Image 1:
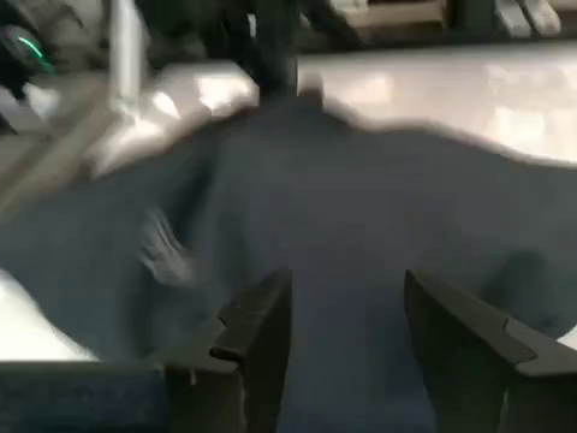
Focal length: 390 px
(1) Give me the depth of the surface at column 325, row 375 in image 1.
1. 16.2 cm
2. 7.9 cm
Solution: 1. 16.2 cm
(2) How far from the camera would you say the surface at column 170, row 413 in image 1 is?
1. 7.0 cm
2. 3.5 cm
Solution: 2. 3.5 cm
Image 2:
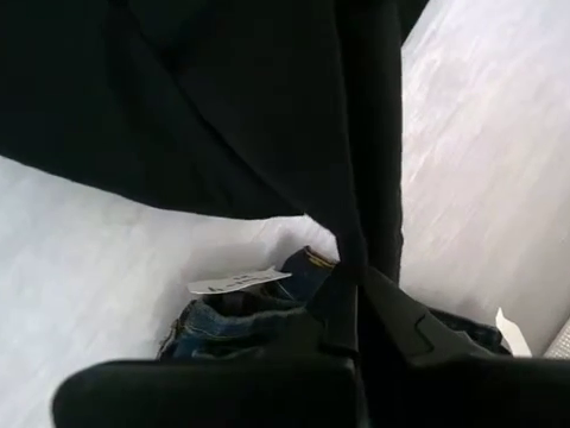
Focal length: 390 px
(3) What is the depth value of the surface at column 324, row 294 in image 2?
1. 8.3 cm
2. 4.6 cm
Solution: 1. 8.3 cm
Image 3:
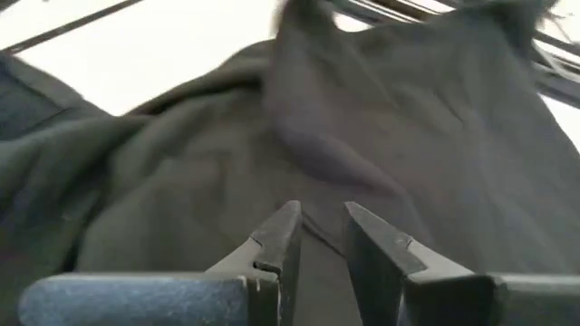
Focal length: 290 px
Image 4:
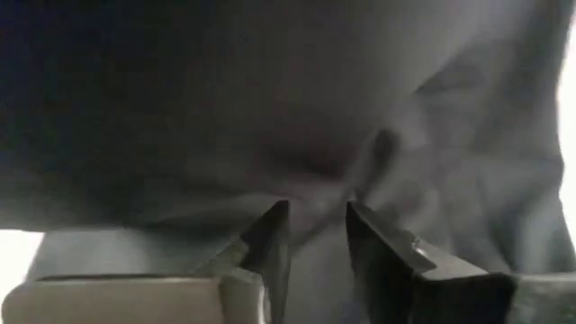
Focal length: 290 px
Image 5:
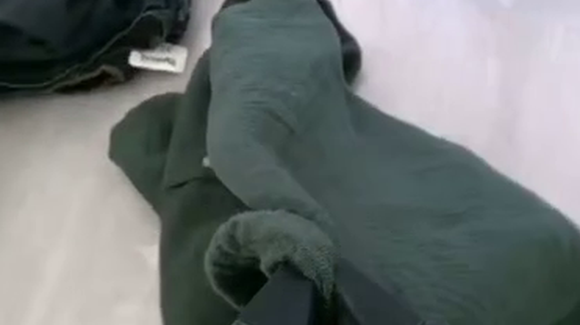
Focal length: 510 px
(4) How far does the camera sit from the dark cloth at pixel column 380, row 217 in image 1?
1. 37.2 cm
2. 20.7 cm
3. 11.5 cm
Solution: 2. 20.7 cm
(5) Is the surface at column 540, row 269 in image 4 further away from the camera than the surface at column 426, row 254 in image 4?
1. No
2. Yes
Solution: 2. Yes
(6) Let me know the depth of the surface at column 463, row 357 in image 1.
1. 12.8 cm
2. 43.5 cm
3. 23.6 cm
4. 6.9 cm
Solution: 4. 6.9 cm
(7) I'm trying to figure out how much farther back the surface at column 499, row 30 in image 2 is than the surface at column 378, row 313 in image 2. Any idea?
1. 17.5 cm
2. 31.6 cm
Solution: 1. 17.5 cm
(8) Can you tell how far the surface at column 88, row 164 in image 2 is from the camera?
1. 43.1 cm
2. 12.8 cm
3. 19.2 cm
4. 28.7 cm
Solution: 3. 19.2 cm
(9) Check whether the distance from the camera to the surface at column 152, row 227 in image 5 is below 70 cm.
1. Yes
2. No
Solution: 1. Yes
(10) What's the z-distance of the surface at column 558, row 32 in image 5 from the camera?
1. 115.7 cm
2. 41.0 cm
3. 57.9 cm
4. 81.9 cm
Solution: 2. 41.0 cm
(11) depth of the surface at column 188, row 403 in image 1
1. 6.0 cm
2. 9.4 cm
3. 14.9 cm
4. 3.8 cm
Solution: 4. 3.8 cm
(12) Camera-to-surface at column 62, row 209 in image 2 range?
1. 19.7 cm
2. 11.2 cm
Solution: 1. 19.7 cm
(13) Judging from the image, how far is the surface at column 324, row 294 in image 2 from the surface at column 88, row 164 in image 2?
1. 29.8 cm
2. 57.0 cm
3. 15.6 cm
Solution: 3. 15.6 cm
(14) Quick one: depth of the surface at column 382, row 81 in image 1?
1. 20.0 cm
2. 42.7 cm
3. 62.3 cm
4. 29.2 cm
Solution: 2. 42.7 cm
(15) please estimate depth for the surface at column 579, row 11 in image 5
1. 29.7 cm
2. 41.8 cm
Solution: 2. 41.8 cm
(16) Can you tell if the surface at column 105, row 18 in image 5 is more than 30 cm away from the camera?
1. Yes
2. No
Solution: 1. Yes
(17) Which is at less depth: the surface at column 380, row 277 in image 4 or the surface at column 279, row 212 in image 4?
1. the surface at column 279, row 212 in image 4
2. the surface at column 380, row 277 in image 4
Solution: 2. the surface at column 380, row 277 in image 4
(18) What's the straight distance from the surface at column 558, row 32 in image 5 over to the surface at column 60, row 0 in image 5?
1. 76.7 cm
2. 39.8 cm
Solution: 2. 39.8 cm
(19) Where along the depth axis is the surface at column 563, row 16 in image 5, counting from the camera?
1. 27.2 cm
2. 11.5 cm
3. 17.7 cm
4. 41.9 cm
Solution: 4. 41.9 cm
